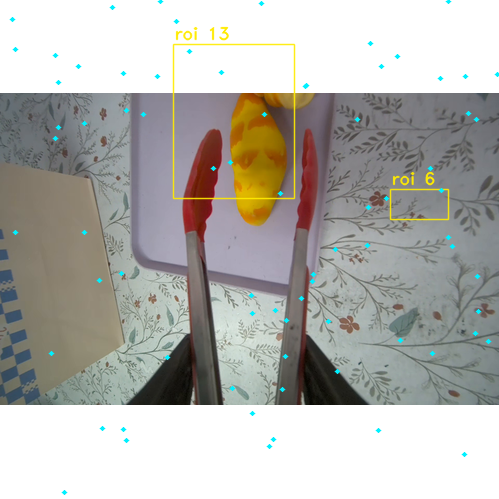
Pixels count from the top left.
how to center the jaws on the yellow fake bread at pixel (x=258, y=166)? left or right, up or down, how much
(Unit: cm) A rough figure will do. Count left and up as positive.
-1, 8
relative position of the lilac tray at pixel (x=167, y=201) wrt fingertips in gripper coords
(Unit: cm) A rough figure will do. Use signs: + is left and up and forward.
11, 3, 19
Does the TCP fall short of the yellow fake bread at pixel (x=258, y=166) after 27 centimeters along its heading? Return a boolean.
False
